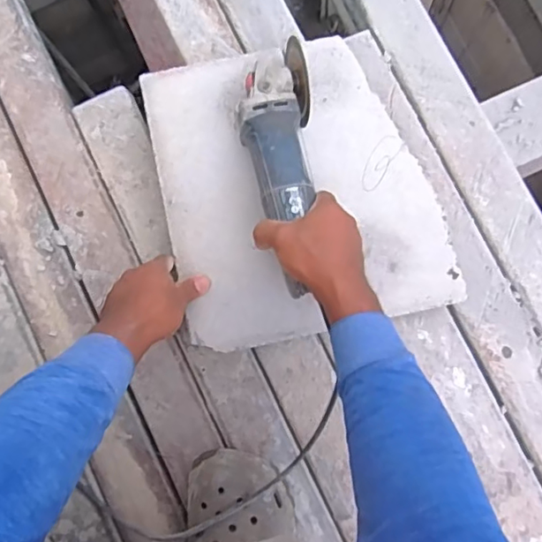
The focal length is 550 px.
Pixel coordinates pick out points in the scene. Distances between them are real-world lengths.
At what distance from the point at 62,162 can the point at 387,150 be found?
0.417 m

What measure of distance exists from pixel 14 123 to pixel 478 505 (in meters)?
0.693

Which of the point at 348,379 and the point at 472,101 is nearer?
the point at 348,379

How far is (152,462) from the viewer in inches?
26.79

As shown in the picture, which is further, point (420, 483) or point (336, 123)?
point (336, 123)

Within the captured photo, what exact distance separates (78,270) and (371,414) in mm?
435

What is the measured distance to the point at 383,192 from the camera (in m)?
0.660

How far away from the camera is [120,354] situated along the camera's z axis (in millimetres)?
474

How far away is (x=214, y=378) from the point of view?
0.685m

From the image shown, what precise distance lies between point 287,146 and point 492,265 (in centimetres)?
30.2

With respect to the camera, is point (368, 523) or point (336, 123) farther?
point (336, 123)

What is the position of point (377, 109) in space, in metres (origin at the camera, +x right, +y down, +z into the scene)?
(0.129, -0.196, 0.672)

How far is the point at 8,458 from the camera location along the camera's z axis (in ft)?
1.155

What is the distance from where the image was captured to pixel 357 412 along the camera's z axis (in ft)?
1.484

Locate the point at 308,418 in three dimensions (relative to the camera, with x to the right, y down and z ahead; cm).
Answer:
(4.6, 18.0, 67.5)

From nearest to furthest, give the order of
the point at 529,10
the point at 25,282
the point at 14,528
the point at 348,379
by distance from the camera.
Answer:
the point at 14,528 < the point at 348,379 < the point at 25,282 < the point at 529,10

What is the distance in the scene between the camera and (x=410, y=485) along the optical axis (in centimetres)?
40.1

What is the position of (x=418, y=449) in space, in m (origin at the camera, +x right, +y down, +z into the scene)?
(0.110, 0.133, 0.412)

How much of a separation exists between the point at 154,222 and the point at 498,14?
2.186 m

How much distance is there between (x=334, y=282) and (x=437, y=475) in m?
0.177

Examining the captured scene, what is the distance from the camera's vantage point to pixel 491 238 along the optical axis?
0.694 m

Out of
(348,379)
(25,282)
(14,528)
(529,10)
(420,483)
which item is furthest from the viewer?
(529,10)

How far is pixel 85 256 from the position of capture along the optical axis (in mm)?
708
